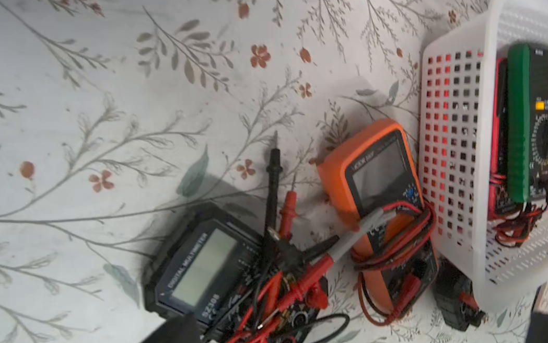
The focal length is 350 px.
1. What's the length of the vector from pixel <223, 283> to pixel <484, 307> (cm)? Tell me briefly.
About 20.8 cm.
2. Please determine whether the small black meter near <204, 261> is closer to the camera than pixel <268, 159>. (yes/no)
yes
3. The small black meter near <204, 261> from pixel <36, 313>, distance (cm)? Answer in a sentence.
I get 8.6 cm.
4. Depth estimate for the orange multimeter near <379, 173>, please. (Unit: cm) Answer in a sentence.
The camera is 28.3 cm from the orange multimeter near <379, 173>.
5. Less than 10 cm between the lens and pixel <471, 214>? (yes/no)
no
